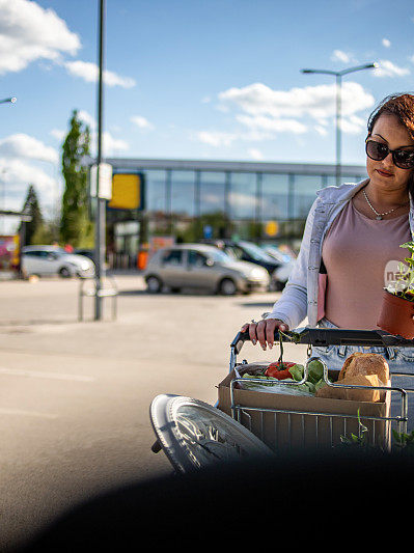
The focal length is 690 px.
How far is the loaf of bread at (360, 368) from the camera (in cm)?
165.7
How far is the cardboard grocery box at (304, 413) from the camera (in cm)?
157.7
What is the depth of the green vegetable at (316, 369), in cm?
170.3
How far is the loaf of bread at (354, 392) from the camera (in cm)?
157.4
